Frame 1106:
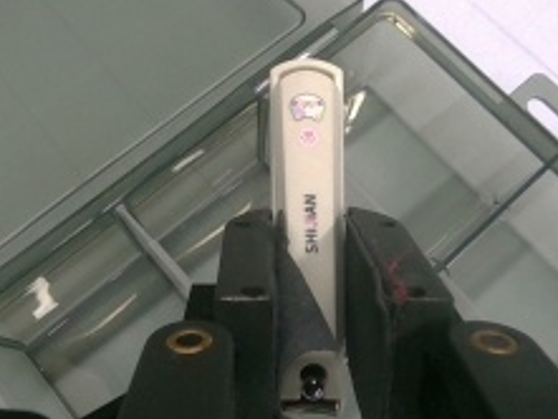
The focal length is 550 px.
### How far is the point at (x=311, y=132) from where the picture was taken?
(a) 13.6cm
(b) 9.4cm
(b)

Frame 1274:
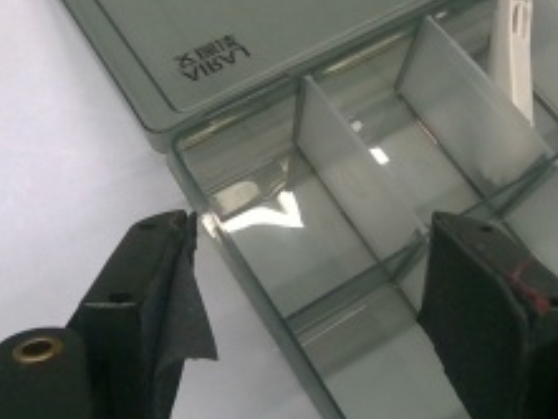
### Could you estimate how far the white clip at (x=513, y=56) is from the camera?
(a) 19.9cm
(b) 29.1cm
(a)

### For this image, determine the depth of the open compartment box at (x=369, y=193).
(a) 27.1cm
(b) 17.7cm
(b)

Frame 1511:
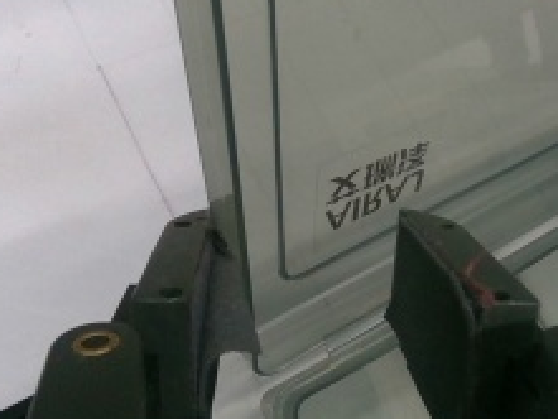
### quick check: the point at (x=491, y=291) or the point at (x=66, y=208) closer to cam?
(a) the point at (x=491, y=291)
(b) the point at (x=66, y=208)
(a)

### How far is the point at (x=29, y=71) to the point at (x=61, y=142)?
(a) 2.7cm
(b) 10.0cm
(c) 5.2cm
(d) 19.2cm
(a)

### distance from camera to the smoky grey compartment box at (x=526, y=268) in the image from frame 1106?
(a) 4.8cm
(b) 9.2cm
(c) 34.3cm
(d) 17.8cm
(d)

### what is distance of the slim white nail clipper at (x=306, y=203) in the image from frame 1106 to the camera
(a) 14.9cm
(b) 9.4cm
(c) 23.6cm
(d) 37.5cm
(b)

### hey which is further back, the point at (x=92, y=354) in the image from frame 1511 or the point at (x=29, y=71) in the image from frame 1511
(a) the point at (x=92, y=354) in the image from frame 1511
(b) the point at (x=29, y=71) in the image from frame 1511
(b)

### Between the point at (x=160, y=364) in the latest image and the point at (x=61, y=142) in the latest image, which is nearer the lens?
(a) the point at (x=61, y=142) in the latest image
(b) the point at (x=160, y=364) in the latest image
(b)

